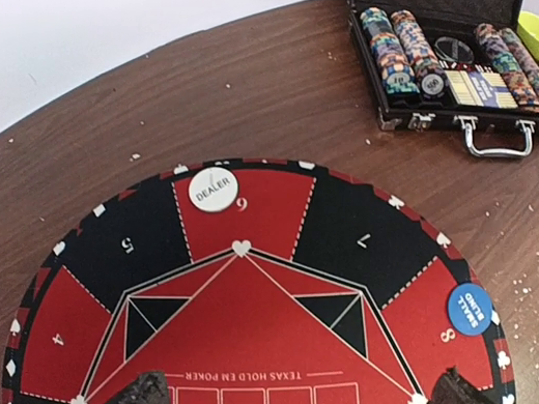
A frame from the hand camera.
- If a robot asked for the leftmost of the blue disc at pixel 467,309 and the white dealer disc at pixel 213,188 picked the blue disc at pixel 467,309, did it make a mistake?
- Yes.
- If the image were mirrored left-to-right, which side would the white dealer disc at pixel 213,188 be on relative to the blue disc at pixel 467,309, left or right?
- Right.
